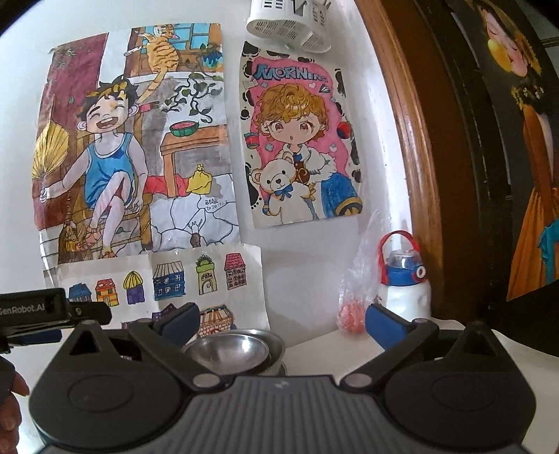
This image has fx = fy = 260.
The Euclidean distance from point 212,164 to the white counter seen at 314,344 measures 15.5 inches.
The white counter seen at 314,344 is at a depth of 19.3 inches.
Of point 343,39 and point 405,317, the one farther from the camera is point 343,39.
